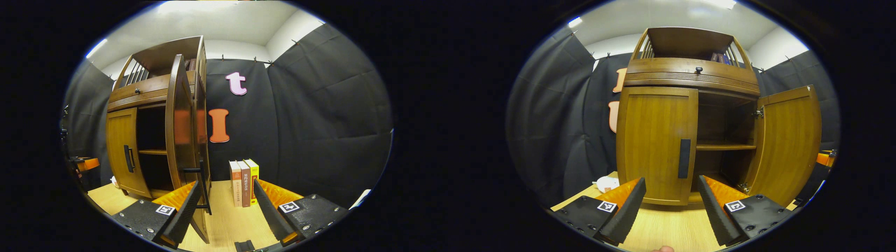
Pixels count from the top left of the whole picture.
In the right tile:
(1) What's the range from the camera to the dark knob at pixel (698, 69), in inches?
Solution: 13.9 inches.
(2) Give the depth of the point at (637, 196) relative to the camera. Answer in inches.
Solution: 4.0 inches.
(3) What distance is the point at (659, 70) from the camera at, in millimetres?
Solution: 375 millimetres.
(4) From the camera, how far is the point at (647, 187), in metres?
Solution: 0.369 metres.
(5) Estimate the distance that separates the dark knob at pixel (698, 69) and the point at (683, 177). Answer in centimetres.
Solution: 43.3 centimetres.
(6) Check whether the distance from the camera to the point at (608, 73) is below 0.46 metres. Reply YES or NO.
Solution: NO.
